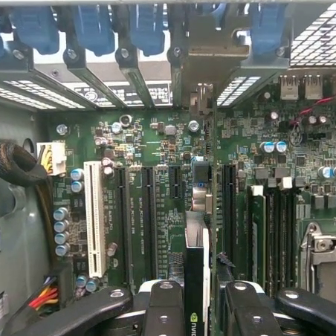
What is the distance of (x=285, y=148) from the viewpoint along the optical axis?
0.215 m

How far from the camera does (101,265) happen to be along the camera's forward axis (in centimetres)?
21.9

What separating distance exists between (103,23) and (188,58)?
3.3 centimetres

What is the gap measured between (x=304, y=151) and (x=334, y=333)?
166 mm

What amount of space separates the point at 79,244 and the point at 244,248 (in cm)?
12.8

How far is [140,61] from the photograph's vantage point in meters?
0.116

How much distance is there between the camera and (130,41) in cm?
11.1

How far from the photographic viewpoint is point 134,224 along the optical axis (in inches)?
9.00

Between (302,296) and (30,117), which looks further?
(30,117)

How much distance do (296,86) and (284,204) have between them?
0.088m

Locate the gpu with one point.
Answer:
(195, 268)

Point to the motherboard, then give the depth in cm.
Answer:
(170, 139), 22.6 cm

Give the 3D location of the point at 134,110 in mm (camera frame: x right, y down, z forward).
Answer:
(-25, -44, 225)

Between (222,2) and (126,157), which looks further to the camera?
(126,157)

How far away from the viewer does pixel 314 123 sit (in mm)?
214

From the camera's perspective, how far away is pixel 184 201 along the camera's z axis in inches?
8.96

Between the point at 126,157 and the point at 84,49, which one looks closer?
the point at 84,49

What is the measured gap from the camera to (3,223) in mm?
181

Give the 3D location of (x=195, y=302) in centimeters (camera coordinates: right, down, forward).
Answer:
(1.1, 5.5, 11.9)

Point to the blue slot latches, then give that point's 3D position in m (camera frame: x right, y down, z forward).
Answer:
(91, 27), at (-0.026, -0.048, 0.101)
